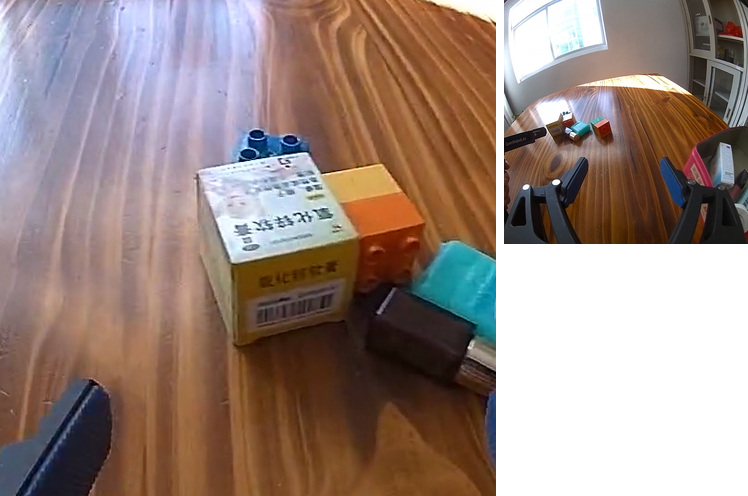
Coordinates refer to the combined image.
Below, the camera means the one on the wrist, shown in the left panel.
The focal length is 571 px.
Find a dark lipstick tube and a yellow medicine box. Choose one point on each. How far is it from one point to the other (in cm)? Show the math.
Dark lipstick tube: at (428, 342), depth: about 19.1 cm
Yellow medicine box: at (280, 250), depth: about 18.1 cm
Difference across the image: about 6.0 cm
Depth difference = 19.1 - 18.1 = 1.0 cm
Distance = sqrt(difference across the image^2 + depth difference^2) = sqrt(6.0^2 + 1.0^2) = 6.1 cm
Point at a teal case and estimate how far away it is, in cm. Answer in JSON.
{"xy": [481, 298], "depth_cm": 20.8}
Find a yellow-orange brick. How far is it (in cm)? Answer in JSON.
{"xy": [379, 217], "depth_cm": 21.4}
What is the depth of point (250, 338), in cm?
20.2
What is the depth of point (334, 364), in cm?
20.3
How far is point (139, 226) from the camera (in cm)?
24.7
